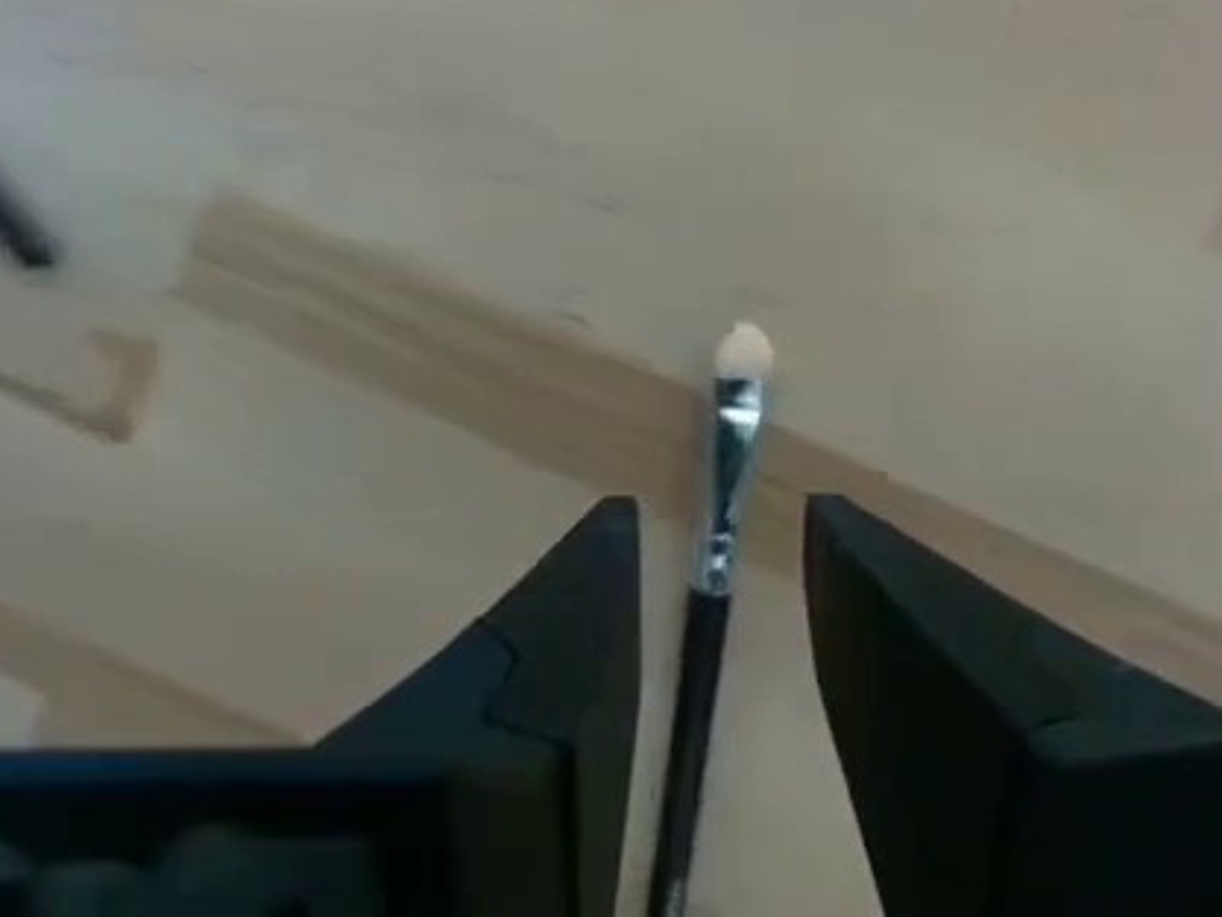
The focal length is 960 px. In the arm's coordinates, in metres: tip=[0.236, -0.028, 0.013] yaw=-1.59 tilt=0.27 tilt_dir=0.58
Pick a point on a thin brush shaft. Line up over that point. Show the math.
Thin brush shaft: at (707, 607)
Where the gripper would land: (750, 486)
Gap right in the picture ≈ -0.006 m
Gap up in the picture ≈ -0.018 m
Picture right, in the arm's axes = (cos(yaw), sin(yaw)) = (cos(-1.59), sin(-1.59)) = (-0.019, -1.000)
Picture up, in the arm's axes = (-sin(yaw), cos(yaw)) = (1.000, -0.019)
Move = gap right × picture right + gap up × picture up = -0.006 × (-0.019, -1.000) + (-0.018) × (1.000, -0.019) = (-0.018, 0.006) m
New position = tip + move = (0.236, -0.028) + (-0.018, 0.006) = (0.218, -0.022) m
Distance to move = √((-0.018)² + 0.006²) = 0.019 m
Lined up before moving (within 0.02 m)? 0.019 < 0.02, so yes
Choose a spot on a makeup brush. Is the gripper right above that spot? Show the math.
Makeup brush: at (742, 364)
Where the gripper would land: (750, 486)
Gap right in the picture ≈ -0.001 m
Gap up in the picture ≈ 0.017 m
Picture right, in the arm's axes = (cos(yaw), sin(yaw)) = (cos(-1.59), sin(-1.59)) = (-0.019, -1.000)
Picture up, in the arm's axes = (-sin(yaw), cos(yaw)) = (1.000, -0.019)
Move = gap right × picture right + gap up × picture up = -0.001 × (-0.019, -1.000) + 0.017 × (1.000, -0.019) = (0.017, 0.001) m
New position = tip + move = (0.236, -0.028) + (0.017, 0.001) = (0.253, -0.027) m
Distance to move = √(0.017² + 0.001²) = 0.017 m
Lined up (within 0.02 m)? 0.017 < 0.02, so yes
